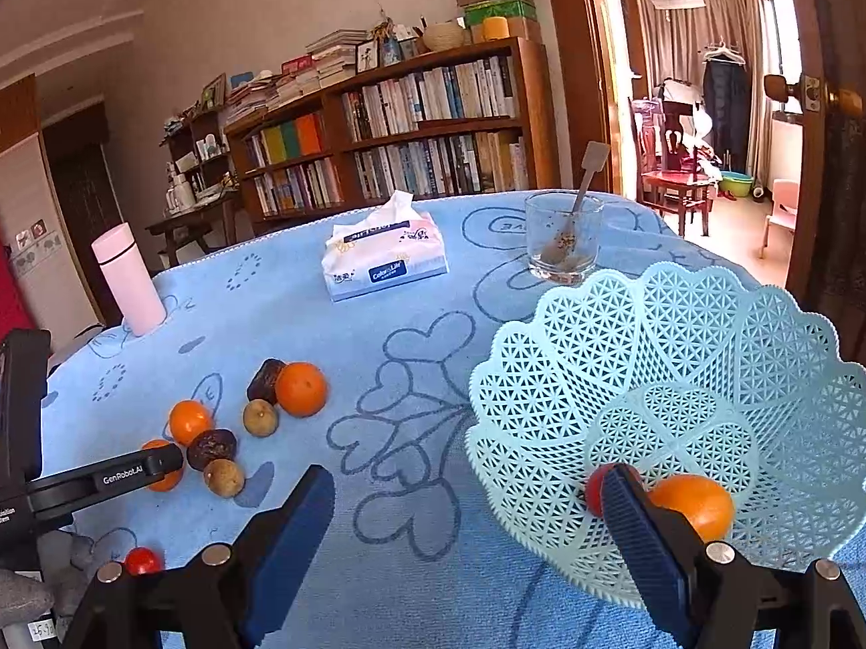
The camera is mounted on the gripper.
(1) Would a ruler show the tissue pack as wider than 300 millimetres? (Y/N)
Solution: N
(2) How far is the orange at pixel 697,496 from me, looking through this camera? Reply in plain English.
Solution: Roughly 148 millimetres.
